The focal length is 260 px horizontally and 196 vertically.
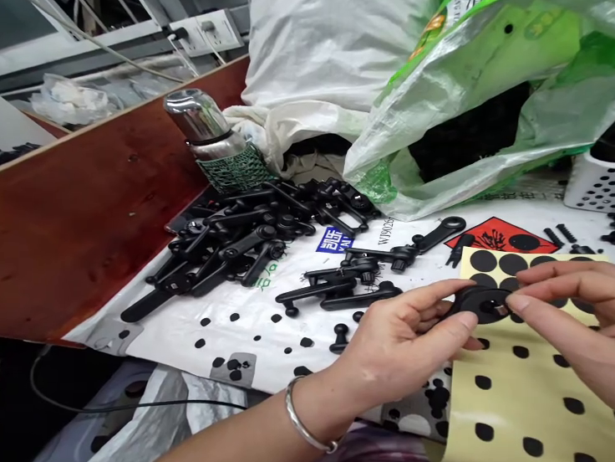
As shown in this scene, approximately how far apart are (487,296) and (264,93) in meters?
0.577

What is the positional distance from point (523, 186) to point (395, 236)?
0.233 meters

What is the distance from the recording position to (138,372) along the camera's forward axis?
26.00 inches

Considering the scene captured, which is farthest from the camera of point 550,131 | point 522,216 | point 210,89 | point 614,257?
point 210,89

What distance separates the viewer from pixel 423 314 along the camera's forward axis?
7.08 inches

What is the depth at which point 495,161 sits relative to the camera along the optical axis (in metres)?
0.290

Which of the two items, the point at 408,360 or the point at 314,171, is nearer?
the point at 408,360

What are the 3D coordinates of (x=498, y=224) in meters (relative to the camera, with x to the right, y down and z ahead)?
(0.265, -0.011, 0.329)

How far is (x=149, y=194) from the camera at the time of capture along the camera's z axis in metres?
0.441

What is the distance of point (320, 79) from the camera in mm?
454

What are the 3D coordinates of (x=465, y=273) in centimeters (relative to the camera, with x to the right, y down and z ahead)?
(18.6, 6.7, 28.0)

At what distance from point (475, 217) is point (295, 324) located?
31.4cm

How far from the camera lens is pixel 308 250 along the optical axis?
0.396 metres

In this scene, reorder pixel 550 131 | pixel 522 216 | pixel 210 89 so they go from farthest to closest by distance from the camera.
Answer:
pixel 210 89
pixel 522 216
pixel 550 131

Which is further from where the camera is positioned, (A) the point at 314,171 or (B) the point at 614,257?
(A) the point at 314,171

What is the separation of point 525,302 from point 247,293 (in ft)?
1.021

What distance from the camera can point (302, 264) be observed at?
37.5cm

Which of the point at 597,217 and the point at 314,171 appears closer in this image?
the point at 597,217

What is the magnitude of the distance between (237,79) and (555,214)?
66.6 cm

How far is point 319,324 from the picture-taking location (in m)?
0.291

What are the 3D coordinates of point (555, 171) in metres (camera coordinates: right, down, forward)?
(0.393, -0.126, 0.372)

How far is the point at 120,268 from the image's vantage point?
40.8 cm

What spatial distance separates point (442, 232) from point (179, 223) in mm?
431
